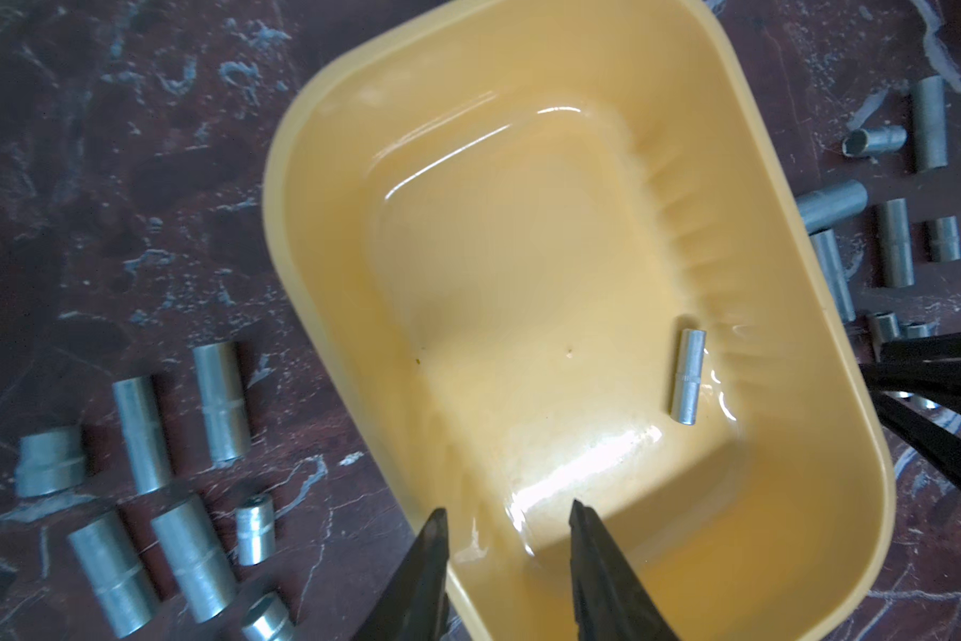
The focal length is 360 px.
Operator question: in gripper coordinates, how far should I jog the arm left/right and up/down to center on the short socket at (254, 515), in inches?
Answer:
left by 4.5, down by 2.2
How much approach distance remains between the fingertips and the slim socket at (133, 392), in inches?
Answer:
2.4
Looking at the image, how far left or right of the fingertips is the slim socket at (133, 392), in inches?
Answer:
left by 6.4
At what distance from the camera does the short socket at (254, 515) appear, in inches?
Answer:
6.3
